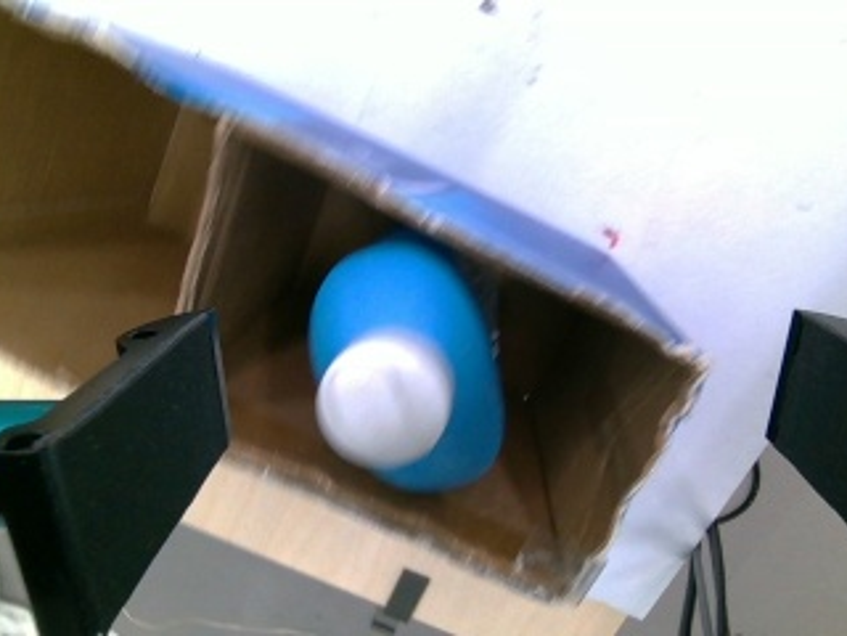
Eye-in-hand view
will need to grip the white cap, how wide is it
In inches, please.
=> 1.2
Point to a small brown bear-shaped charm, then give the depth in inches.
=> can't see any small brown bear-shaped charm
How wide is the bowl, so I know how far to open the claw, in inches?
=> not in frame
